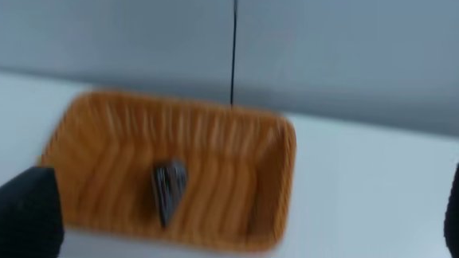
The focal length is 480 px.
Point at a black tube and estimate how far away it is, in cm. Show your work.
Pixel: (170, 189)
Edge pixels: (169, 161), (169, 222)
Size in pixels = 222 − 161 = 61 px
Actual size ≈ 6.6 cm
Distance = focal length × actual size / size in pixels = 480 × 6.6 / 61 = 51.9 cm
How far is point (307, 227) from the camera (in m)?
0.619
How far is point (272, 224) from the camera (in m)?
0.526
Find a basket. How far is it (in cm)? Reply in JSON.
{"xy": [230, 182], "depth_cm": 63.8}
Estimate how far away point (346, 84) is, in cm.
70.4
